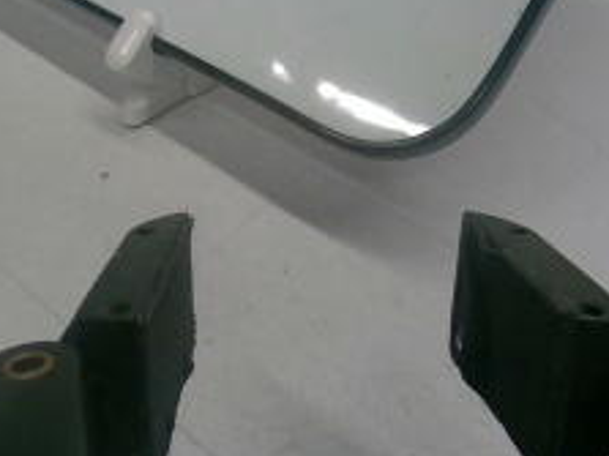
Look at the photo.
the surface at (348, 326) distance from lens: 6.6 inches.
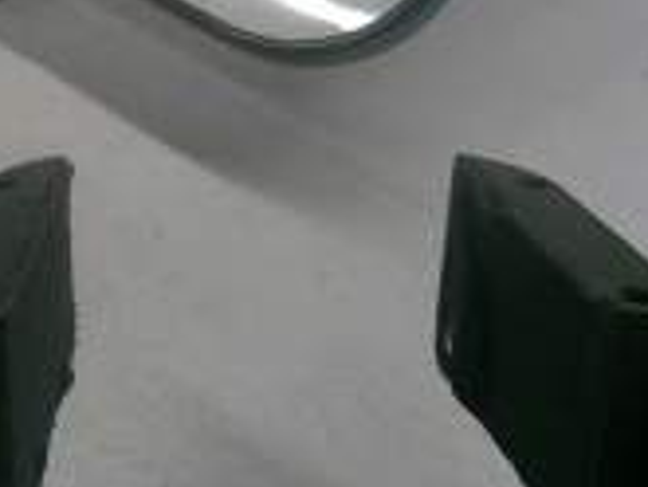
the surface at (9, 441) distance from lens: 2.8 inches.
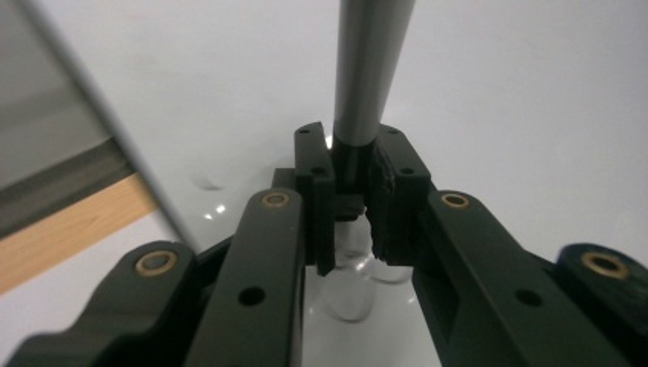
the surface at (463, 286) distance from lens: 2.4 inches.
